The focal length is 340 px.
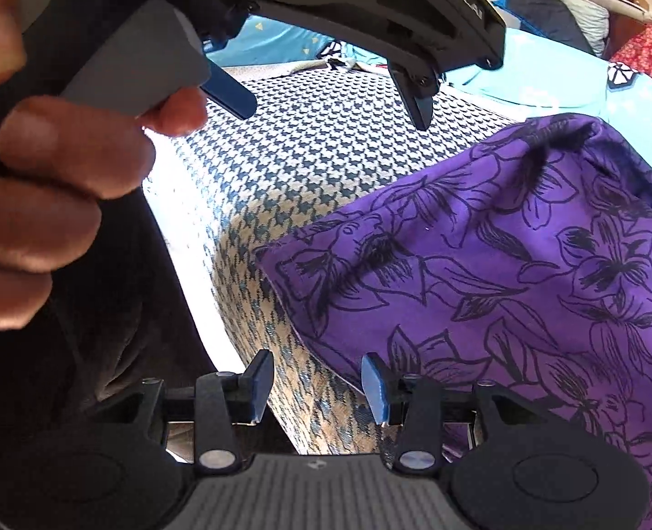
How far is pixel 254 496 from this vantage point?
0.045 metres

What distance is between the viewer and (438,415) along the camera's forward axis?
71 millimetres

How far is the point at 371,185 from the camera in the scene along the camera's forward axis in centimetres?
31.0

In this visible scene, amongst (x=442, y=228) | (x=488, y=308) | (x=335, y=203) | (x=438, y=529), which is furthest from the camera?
(x=335, y=203)

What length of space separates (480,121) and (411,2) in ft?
1.533

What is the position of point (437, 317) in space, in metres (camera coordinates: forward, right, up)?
(0.181, 0.062, -0.029)

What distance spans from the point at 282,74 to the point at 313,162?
0.457 metres

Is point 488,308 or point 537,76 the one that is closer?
point 488,308

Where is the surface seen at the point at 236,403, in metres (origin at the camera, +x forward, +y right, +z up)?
(0.085, -0.024, -0.037)

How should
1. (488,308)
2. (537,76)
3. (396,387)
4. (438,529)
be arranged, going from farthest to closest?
(537,76) > (488,308) > (396,387) > (438,529)

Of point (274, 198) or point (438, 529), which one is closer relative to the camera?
point (438, 529)

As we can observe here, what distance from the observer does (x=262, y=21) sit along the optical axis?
65.0 centimetres

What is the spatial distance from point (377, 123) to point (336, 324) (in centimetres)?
35.3

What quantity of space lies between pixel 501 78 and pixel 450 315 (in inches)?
22.19

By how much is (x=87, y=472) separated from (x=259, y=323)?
0.199 m

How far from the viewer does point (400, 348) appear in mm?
170

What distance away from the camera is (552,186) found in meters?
0.218

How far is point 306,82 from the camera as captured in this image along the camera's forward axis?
2.011ft

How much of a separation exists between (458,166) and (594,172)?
12.8cm

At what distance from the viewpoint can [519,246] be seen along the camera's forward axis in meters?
0.226

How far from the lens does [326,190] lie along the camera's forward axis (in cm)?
30.1

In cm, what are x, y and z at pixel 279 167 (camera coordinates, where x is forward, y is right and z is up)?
(33.9, -4.7, 10.0)

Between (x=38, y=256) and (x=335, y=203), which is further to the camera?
(x=335, y=203)
